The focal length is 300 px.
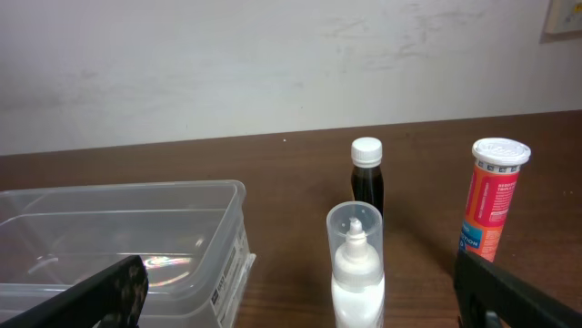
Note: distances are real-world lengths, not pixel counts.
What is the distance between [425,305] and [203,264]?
0.636 feet

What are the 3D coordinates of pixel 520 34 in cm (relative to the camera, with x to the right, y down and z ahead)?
(40.8, -22.6, 51.3)

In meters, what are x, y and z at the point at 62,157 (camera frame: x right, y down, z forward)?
(-0.551, -0.014, 0.713)

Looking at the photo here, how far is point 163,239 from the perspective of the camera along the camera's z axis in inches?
13.77

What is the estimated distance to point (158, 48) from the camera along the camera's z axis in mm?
601

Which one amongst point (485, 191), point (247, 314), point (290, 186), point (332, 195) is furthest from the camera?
point (290, 186)

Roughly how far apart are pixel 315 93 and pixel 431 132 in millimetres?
236

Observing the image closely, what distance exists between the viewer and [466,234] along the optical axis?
249mm

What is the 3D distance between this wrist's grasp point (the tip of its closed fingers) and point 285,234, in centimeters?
27.3

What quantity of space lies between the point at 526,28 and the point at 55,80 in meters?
0.952

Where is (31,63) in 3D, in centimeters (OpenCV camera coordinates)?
(-56.8, -22.0, 64.6)

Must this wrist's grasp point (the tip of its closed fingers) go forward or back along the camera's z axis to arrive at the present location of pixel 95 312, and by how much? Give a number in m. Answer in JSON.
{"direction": "back", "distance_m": 0.030}

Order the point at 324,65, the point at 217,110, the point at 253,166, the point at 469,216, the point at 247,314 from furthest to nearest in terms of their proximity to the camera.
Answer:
the point at 217,110 > the point at 324,65 > the point at 253,166 > the point at 247,314 > the point at 469,216

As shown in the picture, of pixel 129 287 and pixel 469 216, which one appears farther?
pixel 469 216

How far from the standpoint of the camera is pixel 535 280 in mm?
263

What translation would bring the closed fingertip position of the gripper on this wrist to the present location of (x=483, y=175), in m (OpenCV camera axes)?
(0.142, -0.026, 0.119)

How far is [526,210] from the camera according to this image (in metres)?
0.339

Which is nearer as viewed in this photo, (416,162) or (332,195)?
(332,195)

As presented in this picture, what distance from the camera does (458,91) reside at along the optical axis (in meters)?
0.574

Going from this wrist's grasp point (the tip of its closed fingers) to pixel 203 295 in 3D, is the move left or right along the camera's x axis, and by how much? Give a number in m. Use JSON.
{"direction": "left", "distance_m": 0.060}

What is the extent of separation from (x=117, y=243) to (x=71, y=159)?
17.73 inches

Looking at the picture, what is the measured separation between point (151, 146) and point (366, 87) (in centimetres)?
49.6

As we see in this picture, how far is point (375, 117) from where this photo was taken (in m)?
0.620

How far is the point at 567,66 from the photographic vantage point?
0.527m

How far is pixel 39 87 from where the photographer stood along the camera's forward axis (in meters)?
0.673

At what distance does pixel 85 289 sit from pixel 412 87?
2.022 ft

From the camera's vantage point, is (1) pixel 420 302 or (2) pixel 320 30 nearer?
(1) pixel 420 302
